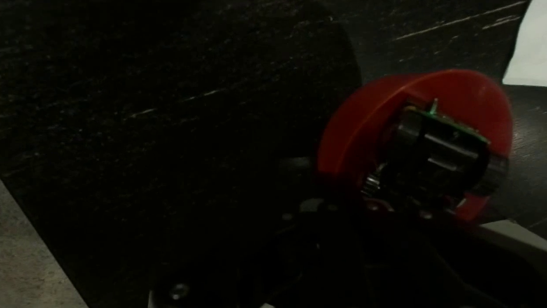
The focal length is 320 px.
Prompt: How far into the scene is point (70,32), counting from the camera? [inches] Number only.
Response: 8.0

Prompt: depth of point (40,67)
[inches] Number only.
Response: 8.1

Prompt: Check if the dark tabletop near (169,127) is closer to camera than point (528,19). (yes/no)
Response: Yes.

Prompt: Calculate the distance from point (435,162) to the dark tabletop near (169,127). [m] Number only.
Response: 0.178

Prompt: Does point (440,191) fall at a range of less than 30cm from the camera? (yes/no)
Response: Yes.

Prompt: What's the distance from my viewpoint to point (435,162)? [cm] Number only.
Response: 16.7

